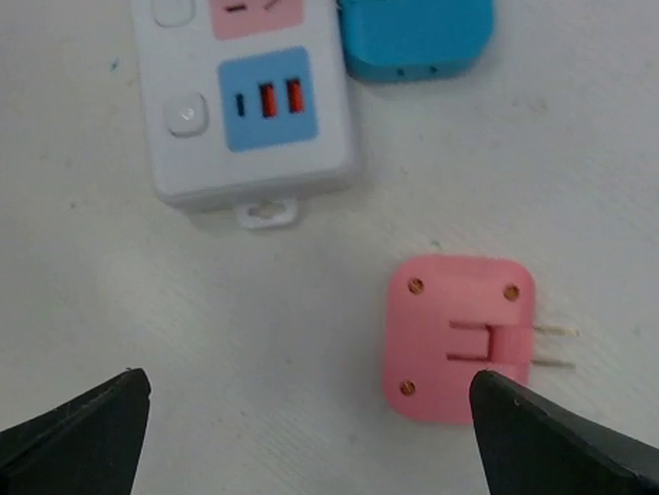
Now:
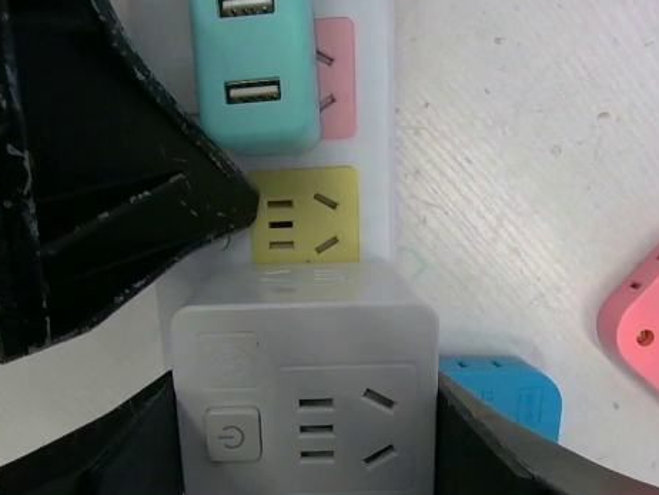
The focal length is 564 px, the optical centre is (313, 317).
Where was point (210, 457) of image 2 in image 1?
moved
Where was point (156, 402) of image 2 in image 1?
on the gripper
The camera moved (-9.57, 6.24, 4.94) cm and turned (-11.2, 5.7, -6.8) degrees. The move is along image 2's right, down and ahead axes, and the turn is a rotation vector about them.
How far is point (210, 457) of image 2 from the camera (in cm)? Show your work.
In image 1: it moved, so can't triangulate
Estimated depth ≈ 12.6 cm
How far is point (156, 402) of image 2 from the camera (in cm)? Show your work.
In image 1: it moves with the camera, so can't triangulate
Estimated depth ≈ 11.6 cm
